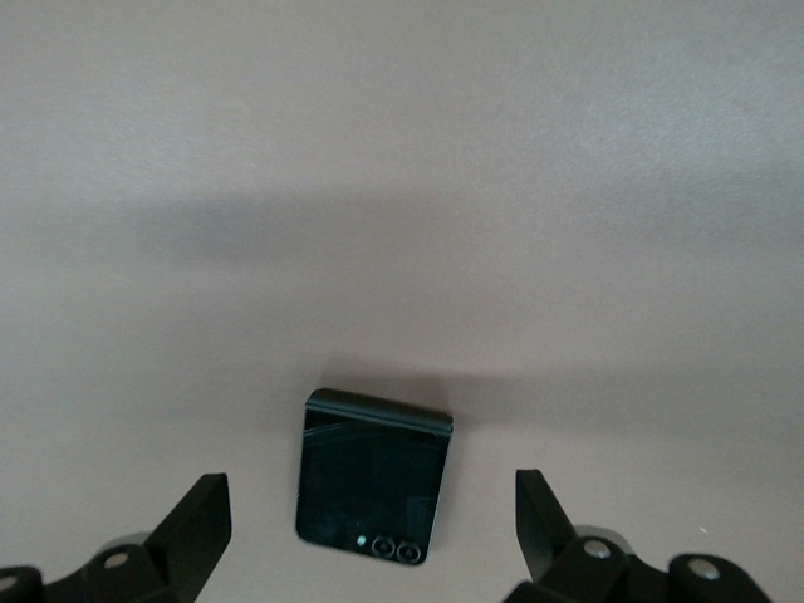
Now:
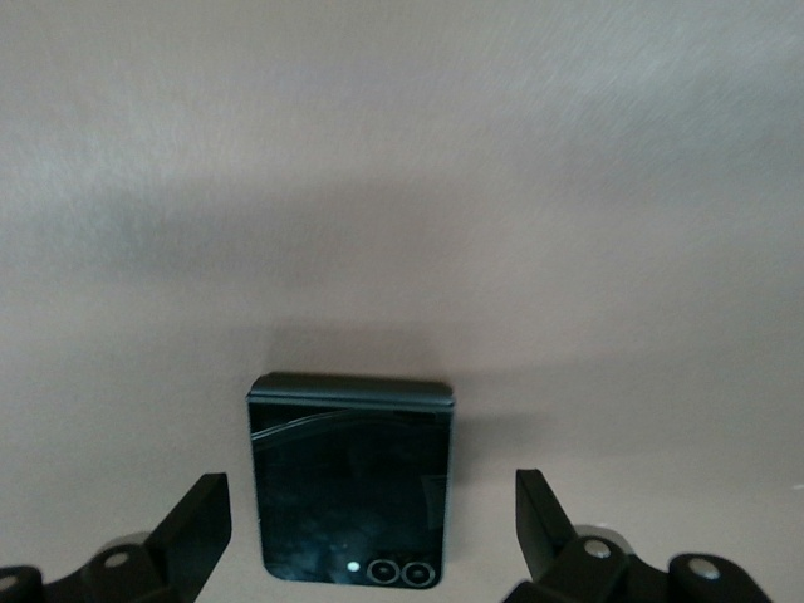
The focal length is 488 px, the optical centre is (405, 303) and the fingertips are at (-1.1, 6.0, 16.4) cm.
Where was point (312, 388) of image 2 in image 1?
[353, 404]
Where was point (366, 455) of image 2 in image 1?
[383, 459]
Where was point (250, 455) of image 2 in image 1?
[301, 446]
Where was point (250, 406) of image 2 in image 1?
[307, 411]
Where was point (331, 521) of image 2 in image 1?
[350, 504]
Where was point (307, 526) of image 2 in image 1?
[332, 505]
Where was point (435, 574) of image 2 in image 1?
[421, 554]
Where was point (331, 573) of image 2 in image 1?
[344, 542]
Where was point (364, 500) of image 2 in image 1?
[377, 492]
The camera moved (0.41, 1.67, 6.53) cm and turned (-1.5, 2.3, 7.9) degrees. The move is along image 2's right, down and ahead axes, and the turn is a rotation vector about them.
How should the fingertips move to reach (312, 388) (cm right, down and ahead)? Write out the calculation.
Same point in image 1: (353, 404)
Lens distortion: small
With the camera's turn undone = (353, 404) rotated by (1.5, -2.3, -7.9) degrees = (347, 399)
Shift in x = 347 - 312 = 35 px
Pixels from centre = 347 - 405 = -58 px
Depth = (focal length × move right - pixels from centre × move ahead) / shift = (488 × 0.41 - (-58) × 6.53) / 35 = (200.08 - (-378.74)) / 35 = 578.82 / 35 = 16.5 cm
Right of the camera = (x - centre x) × depth / focal length = (312 - 405) × 16.5 / 488 = -3.1 cm
Down from the camera = (y - centre y) × depth / focal length = (388 - 303) × 16.5 / 488 = 2.9 cm
From the fingertips = (right, down, depth) - fingertips = (-3.1, 2.9, 16.5) - (-1.1, 6.0, 16.4) = (-2.0, -3.1, 0.1) cm
Would the fingertips close on that exact spot? no
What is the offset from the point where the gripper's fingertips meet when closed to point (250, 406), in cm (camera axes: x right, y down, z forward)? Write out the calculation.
Same point in image 1: (307, 411)
Lens distortion: small
With the camera's turn undone = (307, 411) rotated by (1.5, -2.3, -7.9) degrees = (302, 412)
Shift in x = 302 - 250 = 52 px
Pixels from centre = 302 - 405 = -103 px
Depth = (focal length × move right - pixels from centre × move ahead) / shift = (488 × 0.41 - (-103) × 6.53) / 52 = (200.08 - (-672.59)) / 52 = 872.67 / 52 = 16.8 cm
Right of the camera = (x - centre x) × depth / focal length = (250 - 405) × 16.8 / 488 = -5.3 cm
Down from the camera = (y - centre y) × depth / focal length = (406 - 303) × 16.8 / 488 = 3.5 cm
From the fingertips = (right, down, depth) - fingertips = (-5.3, 3.5, 16.8) - (-1.1, 6.0, 16.4) = (-4.2, -2.5, 0.4) cm
Would the fingertips close on that exact spot? no
